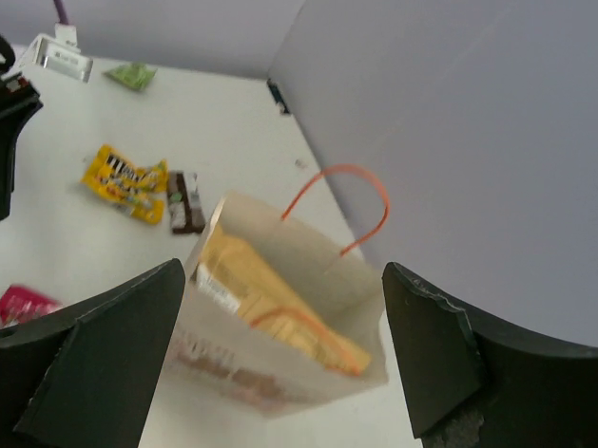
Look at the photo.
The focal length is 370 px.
- Measure how much further back the spot at (250, 37) is relative to the spot at (159, 183). Tell me briefly.
- Depth difference is 26.2 centimeters.
- Measure how much further back the spot at (307, 123) is relative to the spot at (458, 393). Tell me briefly.
- Depth difference is 83.8 centimeters.
- Measure how much further back the spot at (286, 434) is relative to the spot at (318, 271). Tell me briefly.
- Depth difference is 9.1 centimeters.
- Checking: how far is the spot at (254, 213) from my camera right now? Tell me briefly.
- 38.6 centimeters.
- What is the distance between the spot at (458, 393) and the spot at (307, 123), measured point to point? Tell me briefly.
- Somewhere around 88.5 centimeters.
- Straight-line distance, the spot at (286, 434) to the spot at (250, 37)? Tell me briefly.
- roughly 82.7 centimeters
